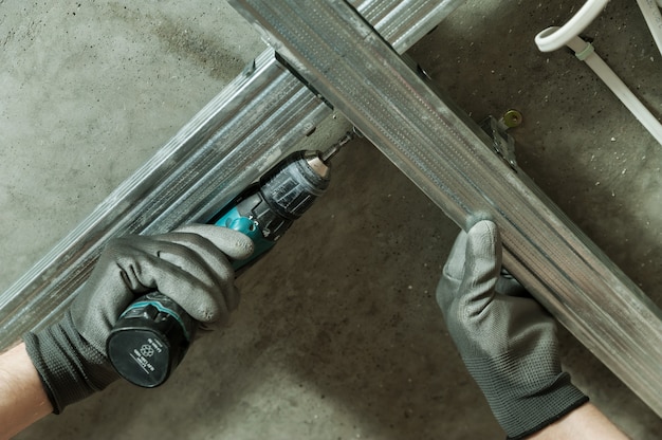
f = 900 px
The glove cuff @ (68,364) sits 747 mm from the camera.
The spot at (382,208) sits 872 mm from the camera.
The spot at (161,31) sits 843 mm from the camera.
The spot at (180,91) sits 852 mm from the camera.
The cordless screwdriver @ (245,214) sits 775 mm from the camera.
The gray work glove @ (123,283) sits 735 mm from the camera.
